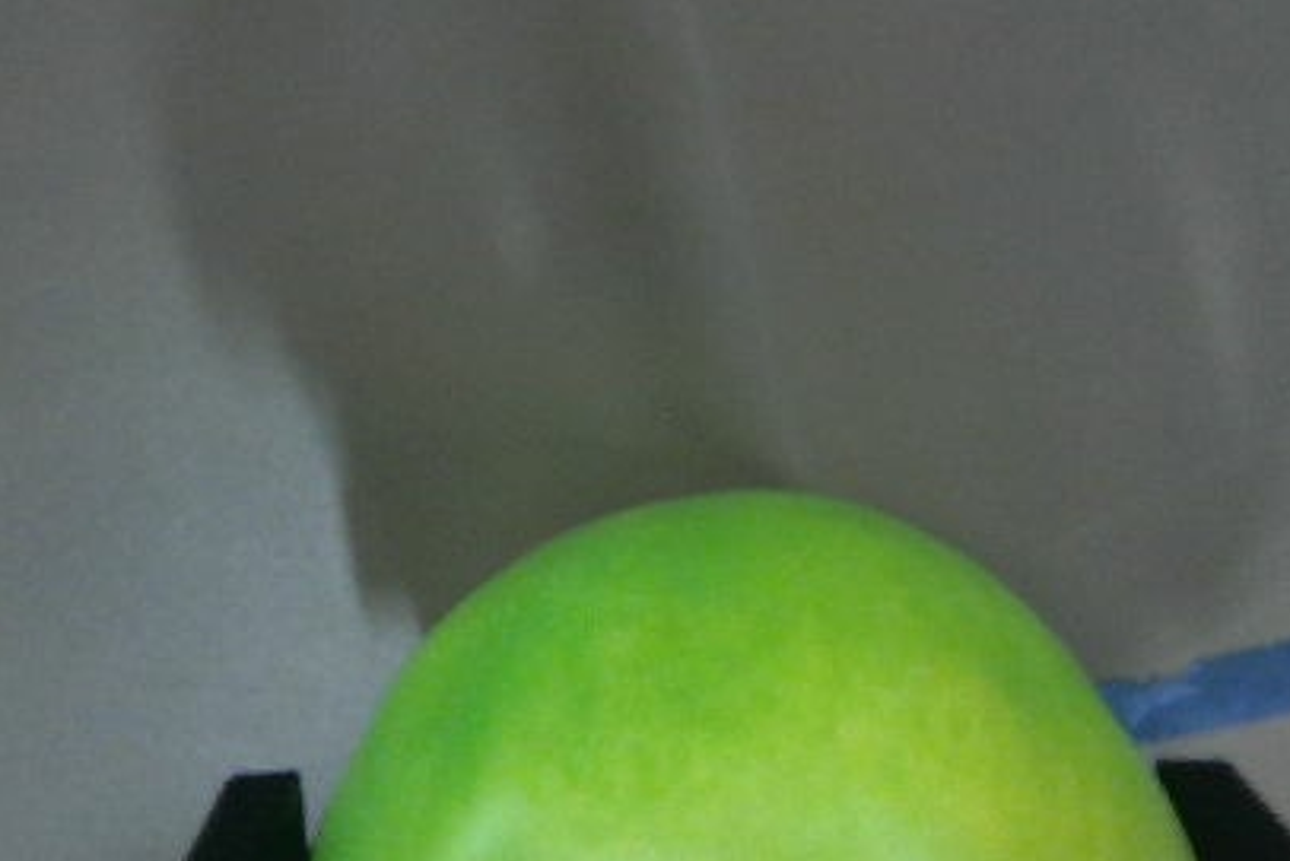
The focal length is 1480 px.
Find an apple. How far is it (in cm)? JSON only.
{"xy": [741, 767], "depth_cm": 12.7}
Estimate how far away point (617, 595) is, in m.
0.139
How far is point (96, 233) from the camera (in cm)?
15.1
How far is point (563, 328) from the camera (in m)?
0.154
